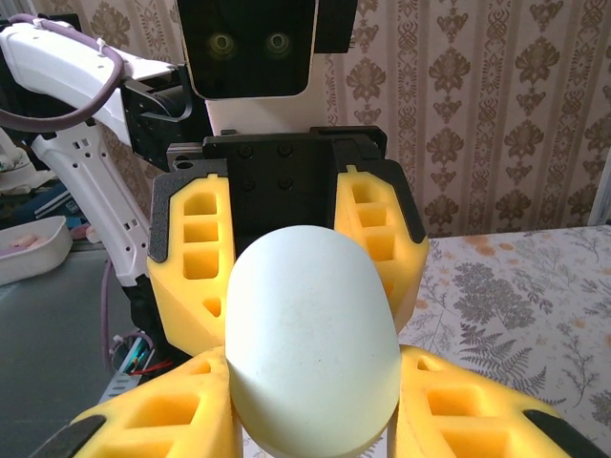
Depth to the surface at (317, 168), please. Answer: Approx. 15.9 cm.
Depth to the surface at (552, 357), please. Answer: Approx. 46.1 cm.
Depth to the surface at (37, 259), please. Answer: Approx. 74.5 cm.
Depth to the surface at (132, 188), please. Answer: Approx. 77.9 cm.
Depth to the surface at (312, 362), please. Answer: Approx. 7.7 cm.
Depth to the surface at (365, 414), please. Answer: Approx. 7.4 cm.
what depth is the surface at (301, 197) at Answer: Approx. 16.5 cm.
